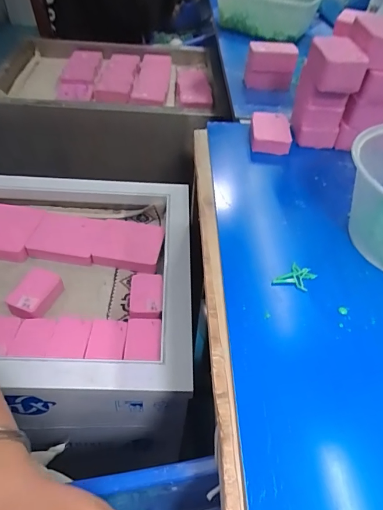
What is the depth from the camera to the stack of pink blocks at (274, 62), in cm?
58.1
